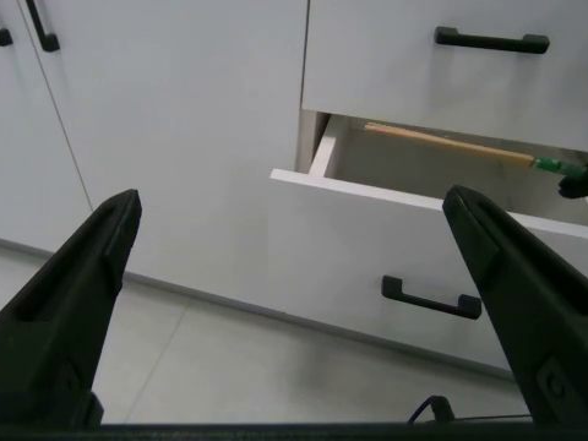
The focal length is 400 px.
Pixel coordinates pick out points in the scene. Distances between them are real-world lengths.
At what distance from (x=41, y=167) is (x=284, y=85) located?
474mm

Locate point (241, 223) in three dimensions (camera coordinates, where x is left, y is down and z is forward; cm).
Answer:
(8.6, 0.6, 65.0)

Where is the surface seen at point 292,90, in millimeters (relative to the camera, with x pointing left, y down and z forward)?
(3, -160, 494)

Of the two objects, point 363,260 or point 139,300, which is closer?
point 363,260

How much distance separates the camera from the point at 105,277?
0.327 feet

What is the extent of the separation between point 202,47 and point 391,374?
0.671 m

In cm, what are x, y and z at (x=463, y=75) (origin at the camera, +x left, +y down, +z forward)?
(-18.2, -15.7, 44.6)

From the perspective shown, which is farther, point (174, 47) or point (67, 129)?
point (67, 129)

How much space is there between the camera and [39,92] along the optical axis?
57.7 centimetres

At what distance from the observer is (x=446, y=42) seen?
1.348 ft

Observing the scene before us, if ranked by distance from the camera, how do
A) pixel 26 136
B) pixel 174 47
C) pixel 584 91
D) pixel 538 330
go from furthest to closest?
pixel 26 136 → pixel 174 47 → pixel 584 91 → pixel 538 330

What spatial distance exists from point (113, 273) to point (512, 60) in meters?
0.461

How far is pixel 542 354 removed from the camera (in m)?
0.089

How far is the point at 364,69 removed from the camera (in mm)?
463

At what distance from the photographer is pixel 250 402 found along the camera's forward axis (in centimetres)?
74.4

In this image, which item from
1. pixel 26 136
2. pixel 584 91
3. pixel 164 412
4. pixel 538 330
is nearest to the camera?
pixel 538 330

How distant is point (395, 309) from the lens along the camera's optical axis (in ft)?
1.555

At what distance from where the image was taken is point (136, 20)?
0.479m

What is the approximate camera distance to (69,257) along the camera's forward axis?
9.2 cm

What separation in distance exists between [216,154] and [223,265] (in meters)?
0.228

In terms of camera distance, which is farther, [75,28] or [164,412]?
[164,412]

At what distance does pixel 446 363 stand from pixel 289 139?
22.30 inches

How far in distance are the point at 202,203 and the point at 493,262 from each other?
57.2cm
